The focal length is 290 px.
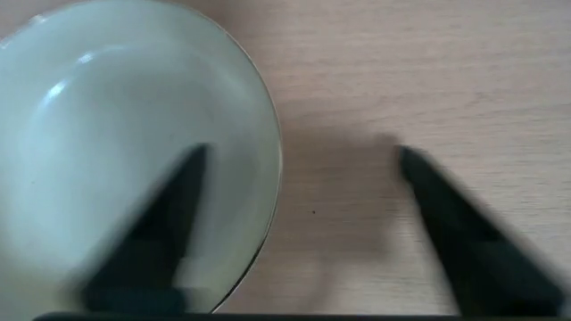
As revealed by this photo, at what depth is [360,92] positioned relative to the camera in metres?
0.148

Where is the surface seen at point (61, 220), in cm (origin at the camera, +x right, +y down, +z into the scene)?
(-10.9, 3.0, 14.0)

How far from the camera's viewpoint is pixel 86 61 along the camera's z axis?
147 mm

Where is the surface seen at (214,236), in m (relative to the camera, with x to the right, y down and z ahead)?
(-0.033, 0.037, 0.138)

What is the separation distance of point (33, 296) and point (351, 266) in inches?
5.62

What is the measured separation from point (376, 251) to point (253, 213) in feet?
0.192

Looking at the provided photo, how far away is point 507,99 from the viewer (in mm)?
144

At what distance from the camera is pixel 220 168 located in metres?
0.142

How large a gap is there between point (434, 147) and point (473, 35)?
2.62 inches

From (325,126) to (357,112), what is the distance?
18 mm

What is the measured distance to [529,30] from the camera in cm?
15.2

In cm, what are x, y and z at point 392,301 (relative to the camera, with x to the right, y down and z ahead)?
(4.7, 6.2, 12.7)

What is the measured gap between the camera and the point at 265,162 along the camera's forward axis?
13.7cm

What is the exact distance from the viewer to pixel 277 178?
13.5 cm

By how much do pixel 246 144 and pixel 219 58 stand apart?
0.044 meters

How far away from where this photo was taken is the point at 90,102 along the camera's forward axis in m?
0.147

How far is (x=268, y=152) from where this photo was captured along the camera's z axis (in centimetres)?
13.7

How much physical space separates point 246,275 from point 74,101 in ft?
0.402
